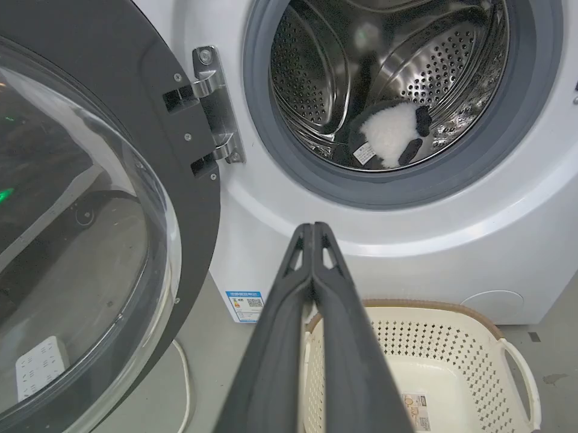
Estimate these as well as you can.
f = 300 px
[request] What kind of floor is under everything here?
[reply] It's a plain grey floor.
[request] How far is the open door at pixel (49, 180) from where the picture was taken?
[reply] Approx. 9.4 inches.
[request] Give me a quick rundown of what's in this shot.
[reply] A white front-loading washing machine has its round door swung open to the left, with a fluffy white and dark item with a tag inside the metal drum. A cream perforated basket sits in front of it at the lower right. Dark gripper fingers point up from the bottom center.
[request] When you look at this photo, can you tell me which of the two, the surface at (88, 396) or the surface at (82, 352), is positioned farther away from the camera that took it?
[reply] The surface at (82, 352).
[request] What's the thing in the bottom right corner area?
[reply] a cream plastic laundry basket
[request] How far is the surface at (351, 193) away from the open door at pixel (49, 180)?
[reply] Approx. 13.0 inches.
